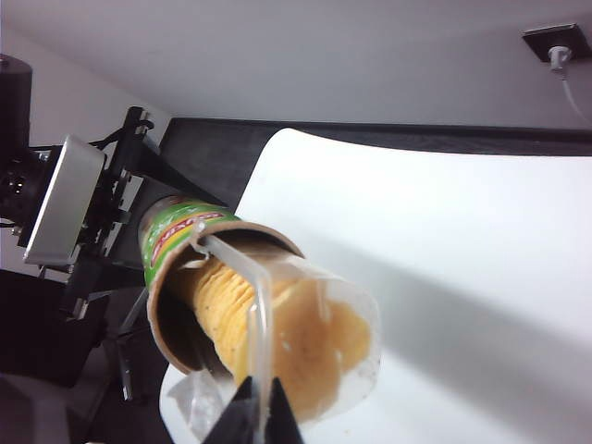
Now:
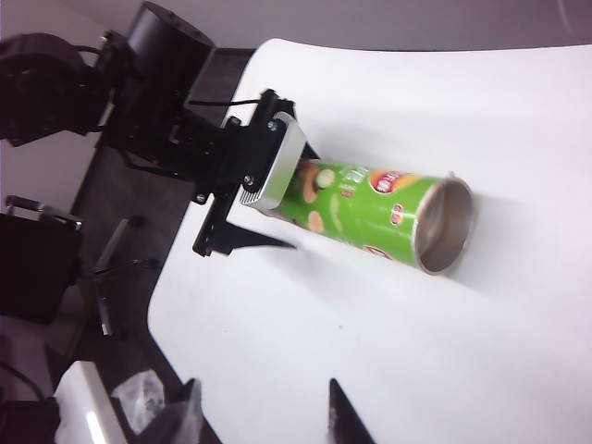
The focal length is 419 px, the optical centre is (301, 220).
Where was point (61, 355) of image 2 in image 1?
[82, 419]
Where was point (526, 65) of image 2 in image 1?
[517, 173]
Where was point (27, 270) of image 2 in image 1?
[54, 333]
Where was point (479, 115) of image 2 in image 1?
[474, 218]
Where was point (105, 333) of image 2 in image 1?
[126, 397]
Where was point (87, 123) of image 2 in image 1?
moved
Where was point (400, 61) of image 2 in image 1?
[400, 159]
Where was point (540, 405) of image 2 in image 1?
out of view
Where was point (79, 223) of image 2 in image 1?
hidden
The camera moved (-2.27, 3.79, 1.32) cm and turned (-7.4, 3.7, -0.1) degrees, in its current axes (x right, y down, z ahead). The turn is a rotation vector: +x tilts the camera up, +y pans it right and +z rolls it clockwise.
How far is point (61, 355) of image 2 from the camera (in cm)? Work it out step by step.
In image 1: (82, 419)
Lens distortion: small
Without the rotation = (82, 419) rotated by (7.4, -3.7, 0.1) degrees = (58, 362)
Shift in y = 362 - 355 = 7 px, too small to triangulate
Estimated depth ≈ 209.3 cm
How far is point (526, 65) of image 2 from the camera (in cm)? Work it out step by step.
In image 1: (517, 173)
Lens distortion: small
Without the rotation = (517, 173) rotated by (7.4, -3.7, 0.1) degrees = (488, 120)
Shift in y = 120 - 65 = 55 px
Pixels from centre = 120 - 220 = -100 px
Depth = (focal length · move down - pixels from centre · move ahead) / shift = (419 · 3.79 - (-100) · 1.32) / 55 = (1588.01 - (-132)) / 55 = 1720.01 / 55 = 31.3 cm
